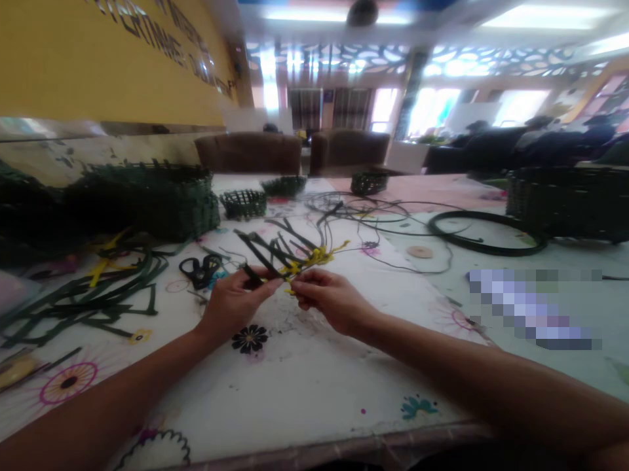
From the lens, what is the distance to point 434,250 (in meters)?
0.511

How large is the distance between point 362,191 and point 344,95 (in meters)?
5.274

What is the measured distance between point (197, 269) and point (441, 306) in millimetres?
467

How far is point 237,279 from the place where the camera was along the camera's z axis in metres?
0.251

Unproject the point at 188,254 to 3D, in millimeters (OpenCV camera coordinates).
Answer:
(-302, 60, 470)

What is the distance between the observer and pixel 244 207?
0.694 meters

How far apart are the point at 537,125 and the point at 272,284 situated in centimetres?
466.2

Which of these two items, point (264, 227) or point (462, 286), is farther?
point (264, 227)

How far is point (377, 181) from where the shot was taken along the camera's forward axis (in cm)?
90.3

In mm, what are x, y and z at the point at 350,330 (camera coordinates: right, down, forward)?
(42, 150, 240)

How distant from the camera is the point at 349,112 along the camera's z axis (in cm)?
507.4

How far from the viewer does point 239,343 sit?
27.8 centimetres

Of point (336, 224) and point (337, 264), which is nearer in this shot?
point (337, 264)

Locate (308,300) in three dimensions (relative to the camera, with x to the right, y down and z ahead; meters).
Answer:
(-0.009, 0.119, 0.279)

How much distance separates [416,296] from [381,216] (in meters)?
0.399

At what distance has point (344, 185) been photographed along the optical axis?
103.7cm

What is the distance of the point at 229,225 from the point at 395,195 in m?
0.707

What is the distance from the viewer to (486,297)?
15.87 inches

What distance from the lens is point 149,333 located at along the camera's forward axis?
0.946 feet

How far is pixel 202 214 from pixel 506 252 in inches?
29.77
